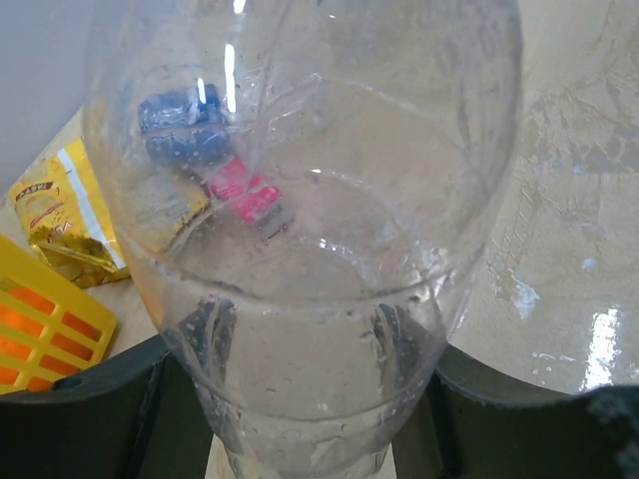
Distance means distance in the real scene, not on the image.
- Measure the straight-line distance from the spot at pixel (401, 124) to the spot at pixel (303, 182).
- 9.0 cm.
- Please determine whether the spot at pixel (464, 132) is closer to the camera than the spot at pixel (468, 401).
- No.
- how far away is the spot at pixel (468, 401) from the spot at pixel (80, 330)
- 29.2 cm.
- The spot at pixel (26, 190) closer than the spot at pixel (401, 124)?
- No.
